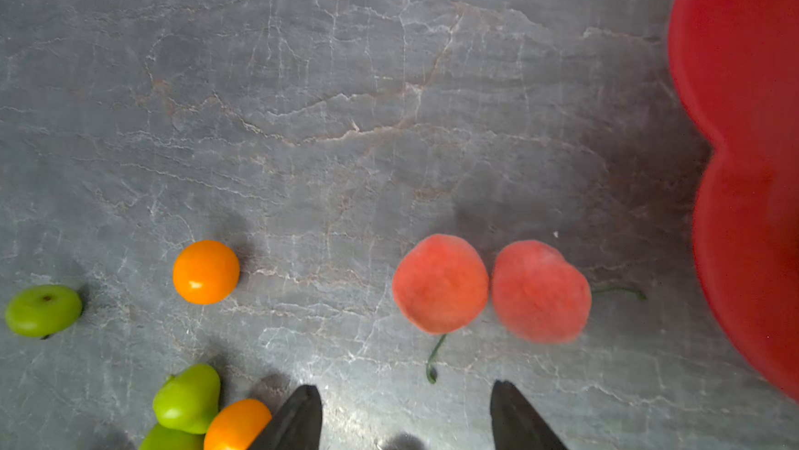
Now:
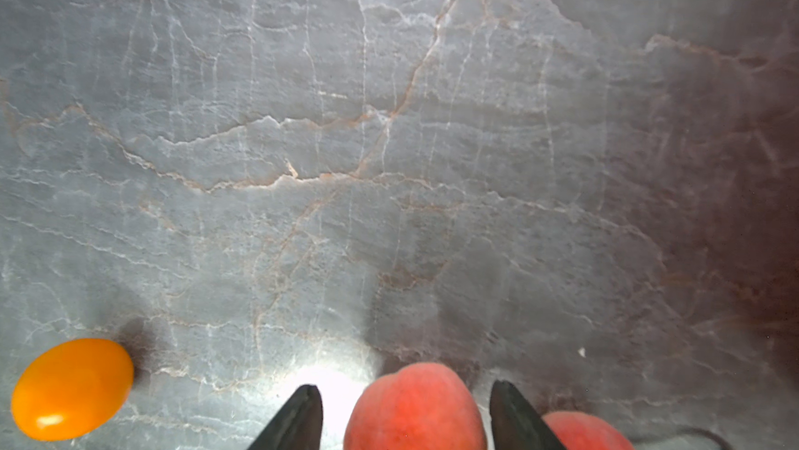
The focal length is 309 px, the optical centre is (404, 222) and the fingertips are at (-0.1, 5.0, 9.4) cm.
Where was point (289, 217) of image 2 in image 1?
[352, 158]
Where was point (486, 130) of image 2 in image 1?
[484, 92]
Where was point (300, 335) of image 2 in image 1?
[358, 238]
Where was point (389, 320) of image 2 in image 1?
[420, 222]
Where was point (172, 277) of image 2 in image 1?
[270, 204]
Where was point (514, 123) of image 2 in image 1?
[502, 86]
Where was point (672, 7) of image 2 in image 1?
[598, 10]
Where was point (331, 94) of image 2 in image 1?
[382, 77]
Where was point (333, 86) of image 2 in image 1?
[384, 72]
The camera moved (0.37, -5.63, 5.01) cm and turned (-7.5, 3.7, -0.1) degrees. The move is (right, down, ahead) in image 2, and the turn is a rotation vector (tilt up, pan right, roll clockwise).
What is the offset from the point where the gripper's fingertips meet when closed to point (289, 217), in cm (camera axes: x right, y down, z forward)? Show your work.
Same point in image 1: (352, 158)
Lens distortion: small
Without the rotation = (352, 158) rotated by (7.5, -3.7, 0.1) degrees = (329, 113)
Shift in y = 113 - 217 = -104 px
Pixels from centre = 113 - 222 = -109 px
Depth = (focal length · move down - pixels from centre · move ahead) / shift = (309 · (-5.63) - (-109) · 5.01) / (-104) = (-1739.67 - (-546.09)) / (-104) = -1193.58 / (-104) = 11.5 cm
Right of the camera = (x - centre x) · depth / focal length = (289 - 404) · 11.5 / 309 = -4.3 cm
Down from the camera = (y - centre y) · depth / focal length = (217 - 222) · 11.5 / 309 = -0.2 cm
From the fingertips = (right, down, depth) - fingertips = (-4.3, -0.2, 11.5) - (-0.1, 5.0, 9.4) = (-4.2, -5.2, 2.1) cm
Between the fingers? no
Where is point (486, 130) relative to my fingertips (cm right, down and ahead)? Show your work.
Same point in image 1: (484, 92)
Lens distortion: small, but non-square pixels can throw off triangulation
Estimated depth ≈ 10.8 cm
Right of the camera ≈ 2.9 cm
Down from the camera ≈ -3.0 cm
From the fingertips = (right, down, depth) - fingertips = (2.9, -3.0, 10.8) - (-0.1, 5.0, 9.4) = (3.0, -8.0, 1.4) cm
Between the fingers? no
